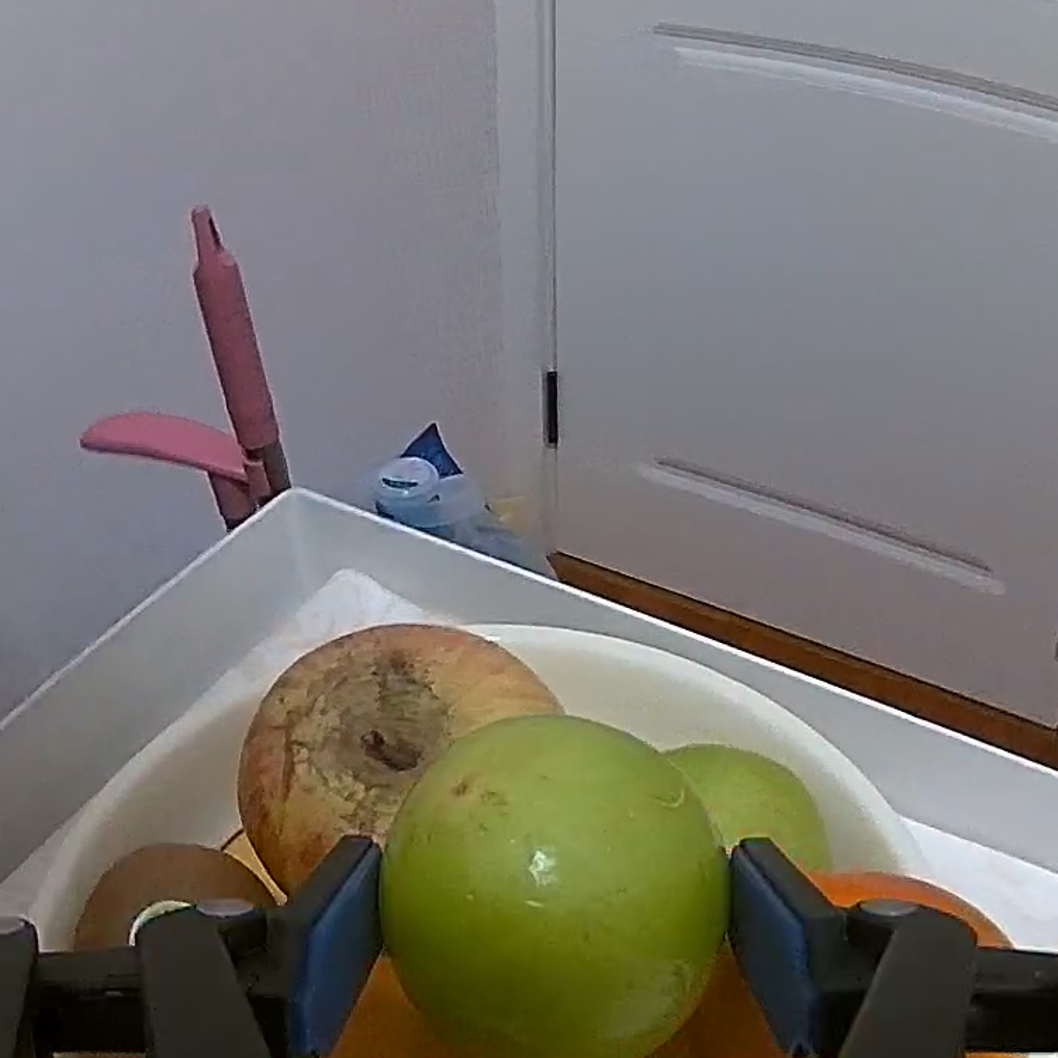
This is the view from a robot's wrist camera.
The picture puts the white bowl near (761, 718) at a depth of 0.25m.
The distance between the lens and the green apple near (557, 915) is 0.12m.
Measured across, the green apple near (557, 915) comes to 0.04m.
